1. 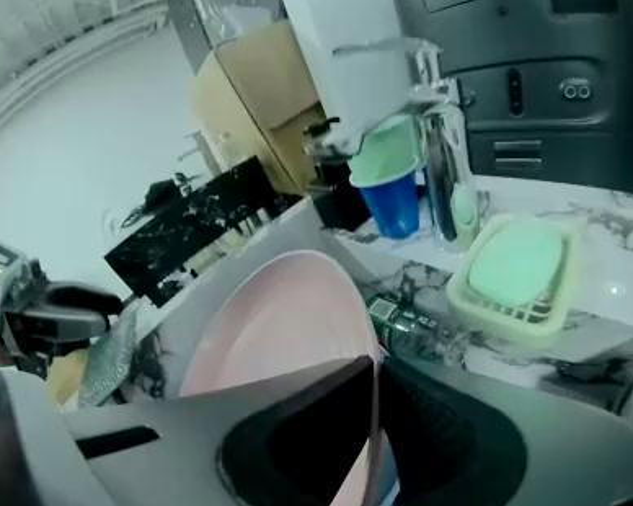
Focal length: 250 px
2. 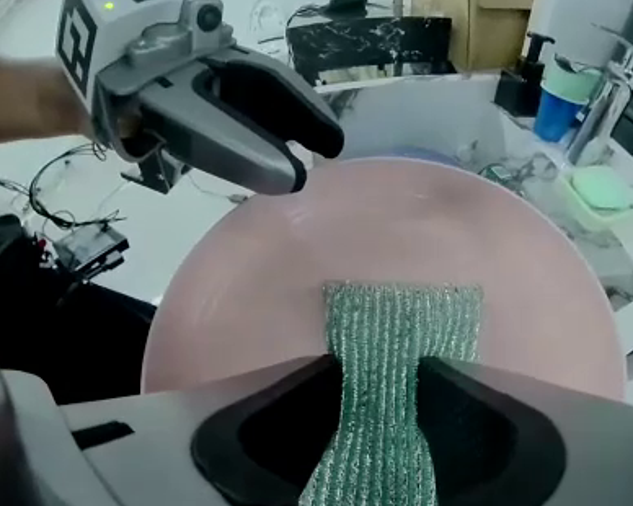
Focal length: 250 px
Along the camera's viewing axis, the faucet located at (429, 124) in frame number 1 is 15.4 cm out.
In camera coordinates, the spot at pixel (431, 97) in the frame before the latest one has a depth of 14.1 cm.
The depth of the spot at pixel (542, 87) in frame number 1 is 26.2 cm.
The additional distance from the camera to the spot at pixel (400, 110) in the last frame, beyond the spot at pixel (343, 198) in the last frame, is 18.5 cm.
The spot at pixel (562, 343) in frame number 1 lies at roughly 13.4 cm from the camera.
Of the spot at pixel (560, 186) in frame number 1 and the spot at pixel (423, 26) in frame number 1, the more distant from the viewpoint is the spot at pixel (423, 26) in frame number 1.
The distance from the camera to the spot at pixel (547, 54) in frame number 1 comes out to 22.1 cm.
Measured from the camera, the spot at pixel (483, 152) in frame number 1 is 43.7 cm away.
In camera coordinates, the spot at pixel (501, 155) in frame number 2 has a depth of 32.8 cm.
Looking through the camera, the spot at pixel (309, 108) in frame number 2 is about 14.9 cm away.
